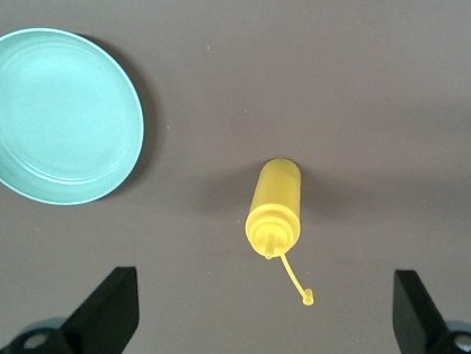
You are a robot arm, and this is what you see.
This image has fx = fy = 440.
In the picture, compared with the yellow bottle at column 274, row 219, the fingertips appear lower.
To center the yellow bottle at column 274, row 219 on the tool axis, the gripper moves 1 centimeter left and 5 centimeters down.
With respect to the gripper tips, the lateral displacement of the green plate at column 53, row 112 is 26 centimeters left.
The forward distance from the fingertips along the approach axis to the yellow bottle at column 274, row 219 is 20 centimeters.
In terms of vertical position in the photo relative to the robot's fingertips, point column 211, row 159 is further up.
